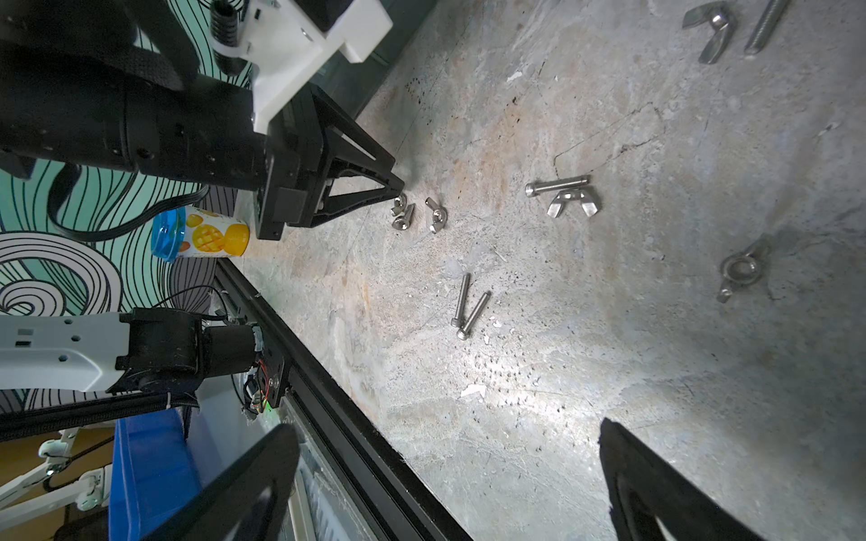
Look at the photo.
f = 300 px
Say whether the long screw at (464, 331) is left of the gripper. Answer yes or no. No.
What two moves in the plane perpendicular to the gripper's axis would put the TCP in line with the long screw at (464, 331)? 0.6 in to the right; 1.8 in down.
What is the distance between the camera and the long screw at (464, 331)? 8.4 in.
